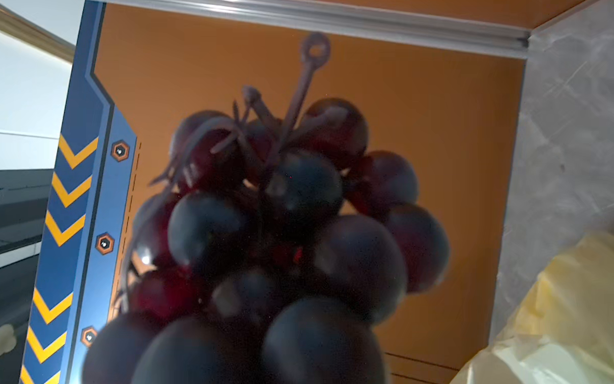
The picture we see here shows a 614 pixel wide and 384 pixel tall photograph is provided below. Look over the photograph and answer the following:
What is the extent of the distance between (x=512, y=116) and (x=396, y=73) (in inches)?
9.57

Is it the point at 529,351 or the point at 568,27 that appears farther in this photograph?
the point at 568,27

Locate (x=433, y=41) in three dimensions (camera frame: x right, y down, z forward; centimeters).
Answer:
(25.7, -29.7, 73.3)

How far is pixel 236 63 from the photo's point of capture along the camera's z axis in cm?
71.7

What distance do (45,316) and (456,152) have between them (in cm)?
96.0

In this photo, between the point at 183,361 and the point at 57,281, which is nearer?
the point at 183,361

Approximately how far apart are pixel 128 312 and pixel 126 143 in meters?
0.746

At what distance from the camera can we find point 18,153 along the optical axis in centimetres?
177.9

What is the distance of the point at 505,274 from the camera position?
689 millimetres

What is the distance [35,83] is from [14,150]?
0.392 meters

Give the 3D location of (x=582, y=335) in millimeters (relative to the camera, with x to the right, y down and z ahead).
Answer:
(255, 122, 390)

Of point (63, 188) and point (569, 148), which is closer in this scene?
point (569, 148)

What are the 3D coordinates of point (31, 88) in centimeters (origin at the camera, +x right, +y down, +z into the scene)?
(-161.1, -56.0, 173.4)

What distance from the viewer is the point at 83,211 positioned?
2.359 feet

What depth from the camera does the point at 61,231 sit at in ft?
2.361

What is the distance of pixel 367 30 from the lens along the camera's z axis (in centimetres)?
71.9

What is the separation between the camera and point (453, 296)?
0.779m

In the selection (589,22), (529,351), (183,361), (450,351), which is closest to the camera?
(183,361)

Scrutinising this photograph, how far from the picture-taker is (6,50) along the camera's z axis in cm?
151.3

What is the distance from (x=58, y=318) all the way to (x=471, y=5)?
1046mm

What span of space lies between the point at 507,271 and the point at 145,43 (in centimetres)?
83.0

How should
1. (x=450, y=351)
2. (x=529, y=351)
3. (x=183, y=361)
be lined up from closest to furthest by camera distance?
1. (x=183, y=361)
2. (x=529, y=351)
3. (x=450, y=351)

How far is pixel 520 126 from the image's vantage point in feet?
2.249
